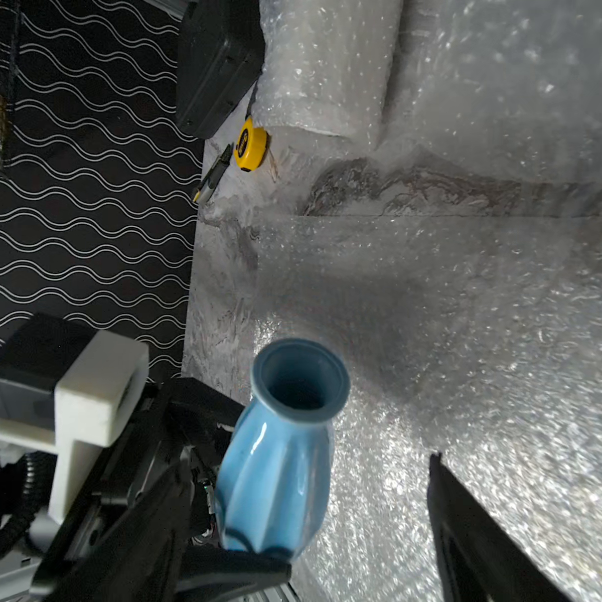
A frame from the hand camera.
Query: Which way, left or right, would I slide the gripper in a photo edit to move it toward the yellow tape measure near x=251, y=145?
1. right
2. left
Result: 2
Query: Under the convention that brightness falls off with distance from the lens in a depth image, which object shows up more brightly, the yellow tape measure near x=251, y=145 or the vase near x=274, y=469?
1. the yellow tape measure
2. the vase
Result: 2
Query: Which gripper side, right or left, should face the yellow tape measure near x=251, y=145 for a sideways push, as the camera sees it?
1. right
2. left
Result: 2
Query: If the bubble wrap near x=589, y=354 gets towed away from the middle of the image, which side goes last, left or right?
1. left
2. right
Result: 1
